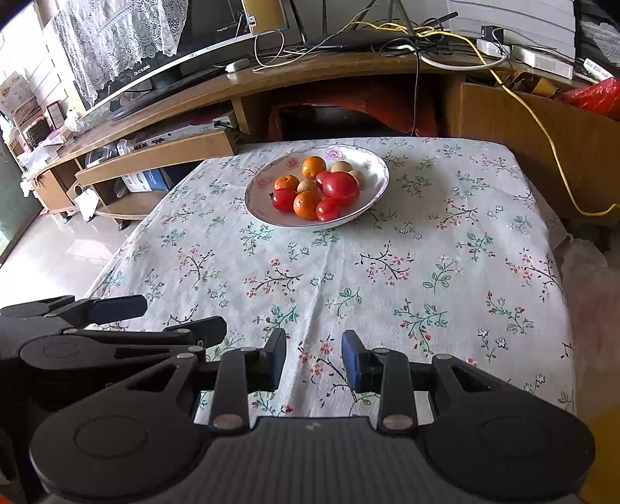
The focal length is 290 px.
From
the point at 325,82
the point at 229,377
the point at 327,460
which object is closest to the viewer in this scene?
the point at 327,460

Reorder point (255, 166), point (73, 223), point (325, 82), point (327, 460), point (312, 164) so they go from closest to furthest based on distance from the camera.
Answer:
1. point (327, 460)
2. point (312, 164)
3. point (255, 166)
4. point (325, 82)
5. point (73, 223)

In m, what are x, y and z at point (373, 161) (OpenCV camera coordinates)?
(0.079, -0.140, 0.352)

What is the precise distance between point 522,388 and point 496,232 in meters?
0.168

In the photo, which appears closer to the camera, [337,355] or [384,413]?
[384,413]

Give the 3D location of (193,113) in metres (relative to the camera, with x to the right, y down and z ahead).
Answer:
(-0.282, -0.368, 0.569)

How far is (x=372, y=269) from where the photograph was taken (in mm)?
277

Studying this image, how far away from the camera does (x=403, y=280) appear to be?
26.0 cm

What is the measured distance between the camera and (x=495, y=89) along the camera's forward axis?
0.309 m

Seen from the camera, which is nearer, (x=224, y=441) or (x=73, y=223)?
(x=224, y=441)

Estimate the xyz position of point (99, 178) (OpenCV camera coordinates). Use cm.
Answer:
(-66.2, -28.2, 68.2)

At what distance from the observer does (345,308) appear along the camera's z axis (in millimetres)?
256

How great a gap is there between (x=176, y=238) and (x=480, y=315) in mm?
377

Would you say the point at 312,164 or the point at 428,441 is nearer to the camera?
the point at 428,441

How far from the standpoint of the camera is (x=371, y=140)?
0.442m

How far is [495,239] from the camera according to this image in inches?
10.18

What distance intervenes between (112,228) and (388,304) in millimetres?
1220

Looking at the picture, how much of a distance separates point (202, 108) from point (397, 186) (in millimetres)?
506

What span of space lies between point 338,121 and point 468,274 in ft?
1.403

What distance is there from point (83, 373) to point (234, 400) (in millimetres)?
72

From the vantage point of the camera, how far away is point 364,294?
261 mm

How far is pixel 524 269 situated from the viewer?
8.85 inches

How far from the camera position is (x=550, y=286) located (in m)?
0.201
